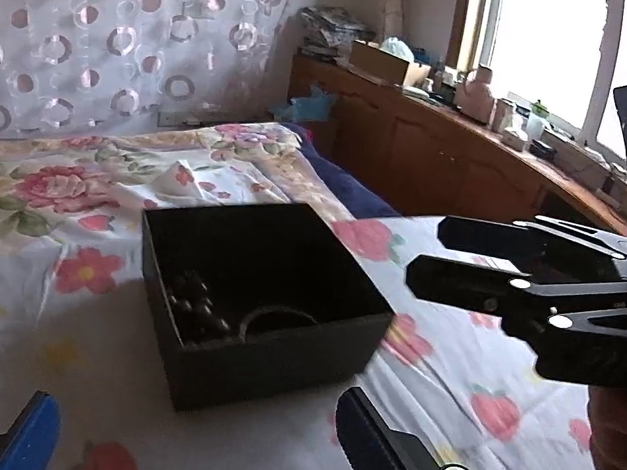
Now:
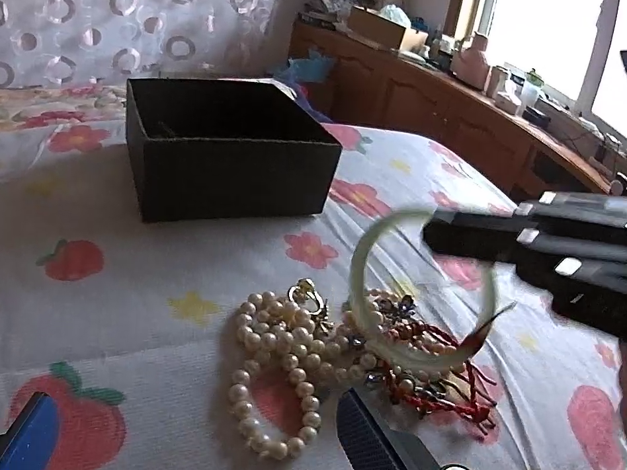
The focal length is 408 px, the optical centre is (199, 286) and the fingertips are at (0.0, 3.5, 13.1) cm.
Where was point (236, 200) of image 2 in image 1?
[276, 384]
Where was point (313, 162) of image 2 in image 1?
[362, 340]
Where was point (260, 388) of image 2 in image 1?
out of view
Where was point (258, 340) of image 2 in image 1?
out of view
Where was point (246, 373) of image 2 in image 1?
out of view
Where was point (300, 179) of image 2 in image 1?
[346, 356]
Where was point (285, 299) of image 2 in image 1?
out of view
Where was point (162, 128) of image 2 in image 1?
[190, 281]
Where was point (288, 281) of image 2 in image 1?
out of view
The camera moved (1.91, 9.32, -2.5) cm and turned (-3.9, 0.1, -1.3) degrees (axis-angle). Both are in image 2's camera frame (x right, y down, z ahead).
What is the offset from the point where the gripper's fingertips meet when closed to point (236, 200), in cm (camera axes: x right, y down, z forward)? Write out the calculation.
Same point in image 1: (276, 384)
Lens distortion: small
Without the rotation = (276, 384) rotated by (3.9, -0.1, 1.3) degrees = (272, 357)
Disparity in y = 357 − 200 = 157 px
Pixels from centre = 357 − 286 = 71 px
Depth = (focal length × move down − pixels from centre × move ahead) / disparity = (408 × 9.32 − 71 × (-2.5)) / 157 = (3802.56 − (-177.5)) / 157 = 3980.06 / 157 = 25.4 cm
Right of the camera = (x − centre x) × depth / focal length = (236 − 199) × 25.4 / 408 = 2.3 cm
Down from the camera = (y − centre y) × depth / focal length = (200 − 286) × 25.4 / 408 = -5.4 cm
Offset = (right, down, depth) − fingertips = (2.3, -5.4, 25.4) − (0.0, 3.5, 13.1) = (2.3, -8.9, 12.3) cm
Between the fingers? no
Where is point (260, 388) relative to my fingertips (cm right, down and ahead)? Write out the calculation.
Same point in image 1: out of view, so can't triangulate
Estimated depth ≈ 17.1 cm
Right of the camera = (x − centre x) × depth / focal length = (260 − 199) × 17.1 / 408 = 2.6 cm
Down from the camera = (y − centre y) × depth / focal length = (388 − 286) × 17.1 / 408 = 4.3 cm
Offset = (right, down, depth) − fingertips = (2.6, 4.3, 17.1) − (0.0, 3.5, 13.1) = (2.6, 0.8, 4.0) cm
Between the fingers? no
